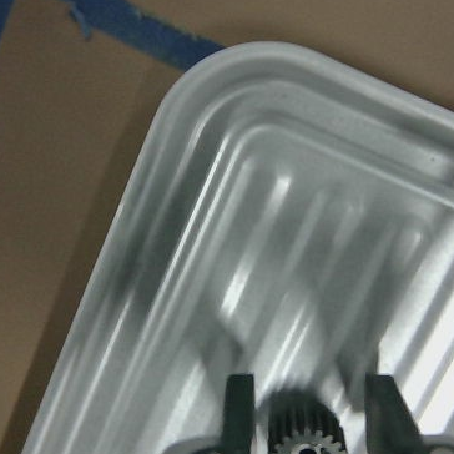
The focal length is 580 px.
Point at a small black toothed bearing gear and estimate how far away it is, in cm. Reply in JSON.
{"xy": [307, 452], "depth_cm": 15.3}
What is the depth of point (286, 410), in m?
0.158
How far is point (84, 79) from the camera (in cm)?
14.6
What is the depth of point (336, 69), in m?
0.132
